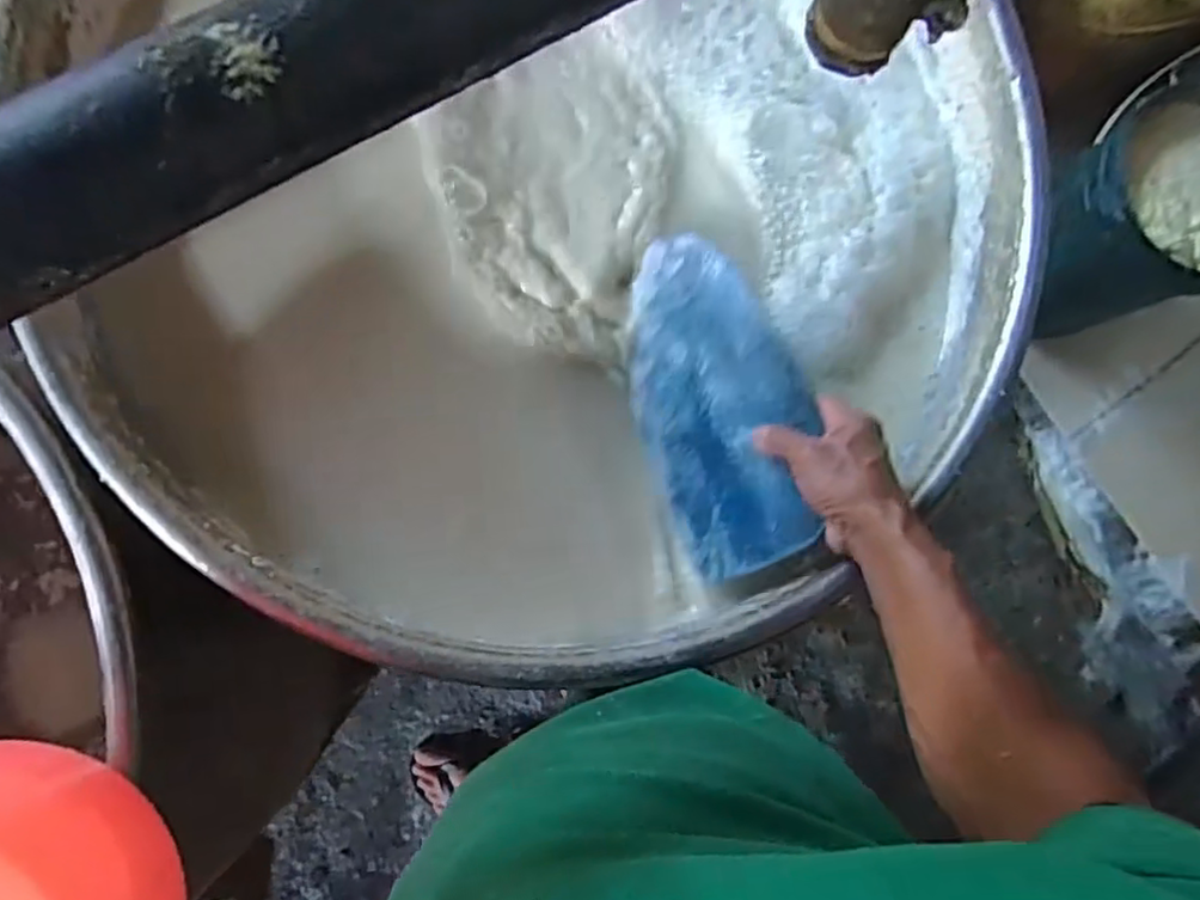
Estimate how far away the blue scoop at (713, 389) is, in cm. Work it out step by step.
Opposite edges: (660, 238), (785, 565)
Real size ~ 30.4 cm
Apparent size = sqrt((785 - 660)**2 + (565 - 238)**2) = 350 px
Focal length ~ 770 px
Distance from the camera = focal length * real size / apparent size = 770 * 30.4 / 350 = 66.9 cm
